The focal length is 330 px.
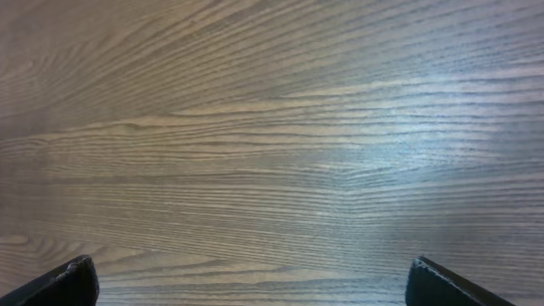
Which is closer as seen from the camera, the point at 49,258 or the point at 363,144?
the point at 363,144

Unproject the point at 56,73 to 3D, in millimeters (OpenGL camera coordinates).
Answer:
(-327, 121, -471)

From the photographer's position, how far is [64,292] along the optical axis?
76mm

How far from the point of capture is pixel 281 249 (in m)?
0.312

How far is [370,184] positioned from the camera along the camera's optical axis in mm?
281

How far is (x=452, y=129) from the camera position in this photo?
25.8 cm

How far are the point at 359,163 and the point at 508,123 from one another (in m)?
0.107

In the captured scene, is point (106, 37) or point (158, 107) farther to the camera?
point (106, 37)

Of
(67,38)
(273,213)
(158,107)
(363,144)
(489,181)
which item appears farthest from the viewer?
(67,38)

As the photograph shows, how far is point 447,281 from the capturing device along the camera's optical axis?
0.258 feet

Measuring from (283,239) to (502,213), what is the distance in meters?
0.173

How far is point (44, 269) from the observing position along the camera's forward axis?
467mm

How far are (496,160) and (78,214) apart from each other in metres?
0.482

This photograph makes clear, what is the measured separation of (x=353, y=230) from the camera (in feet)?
0.936

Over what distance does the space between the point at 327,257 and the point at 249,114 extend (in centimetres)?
15.5

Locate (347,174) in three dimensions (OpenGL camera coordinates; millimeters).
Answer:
(66, -18, -289)

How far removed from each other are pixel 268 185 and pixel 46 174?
37.3 centimetres

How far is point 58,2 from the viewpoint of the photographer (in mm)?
475

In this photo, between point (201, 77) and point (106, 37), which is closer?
point (201, 77)

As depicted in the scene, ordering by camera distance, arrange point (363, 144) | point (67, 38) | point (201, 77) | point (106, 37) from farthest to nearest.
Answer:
point (67, 38), point (106, 37), point (201, 77), point (363, 144)

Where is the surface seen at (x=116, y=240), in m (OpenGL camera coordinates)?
(-0.200, -0.113, -0.404)

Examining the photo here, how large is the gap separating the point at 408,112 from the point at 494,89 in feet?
0.193

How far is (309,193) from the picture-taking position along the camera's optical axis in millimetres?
302
